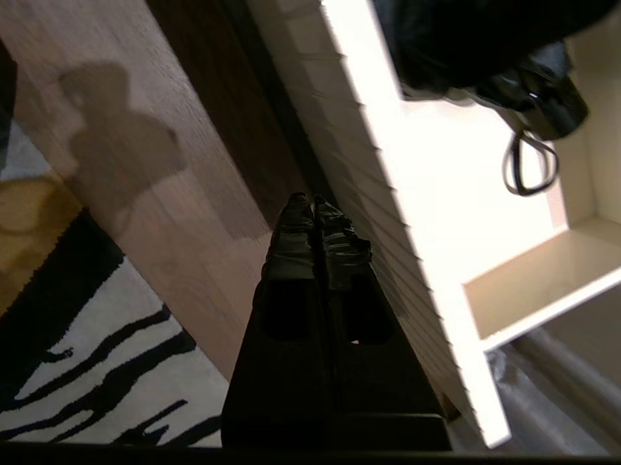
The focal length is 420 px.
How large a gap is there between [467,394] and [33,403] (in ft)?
2.30

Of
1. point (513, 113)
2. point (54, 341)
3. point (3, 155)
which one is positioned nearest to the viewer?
point (513, 113)

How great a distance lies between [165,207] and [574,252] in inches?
19.12

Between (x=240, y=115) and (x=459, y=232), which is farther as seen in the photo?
(x=240, y=115)

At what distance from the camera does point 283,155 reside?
60.8 cm

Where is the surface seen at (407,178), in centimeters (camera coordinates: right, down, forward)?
(3.7, -2.1, 16.5)

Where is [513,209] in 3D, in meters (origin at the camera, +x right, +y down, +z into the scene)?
(0.173, -0.020, 0.377)

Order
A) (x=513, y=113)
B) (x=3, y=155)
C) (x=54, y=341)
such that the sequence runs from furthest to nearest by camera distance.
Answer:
(x=54, y=341), (x=3, y=155), (x=513, y=113)

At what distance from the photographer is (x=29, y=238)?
549 mm

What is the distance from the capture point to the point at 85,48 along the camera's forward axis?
489 millimetres

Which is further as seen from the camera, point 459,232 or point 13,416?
point 13,416

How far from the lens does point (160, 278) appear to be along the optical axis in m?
0.63

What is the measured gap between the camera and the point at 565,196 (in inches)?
15.13

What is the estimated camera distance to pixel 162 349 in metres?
0.67

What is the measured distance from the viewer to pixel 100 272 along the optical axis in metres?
0.59

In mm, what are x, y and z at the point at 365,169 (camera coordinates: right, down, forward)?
(23, -27, 182)

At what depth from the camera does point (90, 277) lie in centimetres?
59.3

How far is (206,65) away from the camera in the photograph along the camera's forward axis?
0.53 m

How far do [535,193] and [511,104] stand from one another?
0.333 feet

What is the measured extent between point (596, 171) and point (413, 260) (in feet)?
0.88

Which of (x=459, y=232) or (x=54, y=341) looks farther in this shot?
(x=54, y=341)

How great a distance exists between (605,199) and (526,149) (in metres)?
0.09

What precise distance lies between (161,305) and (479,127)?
0.52m
